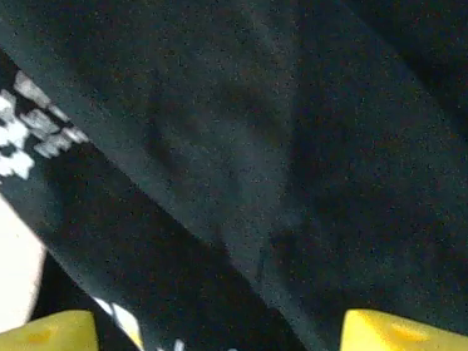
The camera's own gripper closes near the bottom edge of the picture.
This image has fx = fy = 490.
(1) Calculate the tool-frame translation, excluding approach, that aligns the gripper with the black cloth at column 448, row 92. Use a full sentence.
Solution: Move the gripper 0.135 m to the right and 0.021 m down.
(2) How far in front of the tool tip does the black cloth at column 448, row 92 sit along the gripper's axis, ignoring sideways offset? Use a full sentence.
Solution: Only counting the approach direction, the black cloth at column 448, row 92 is forward of the fingertip plane by 0.201 m.
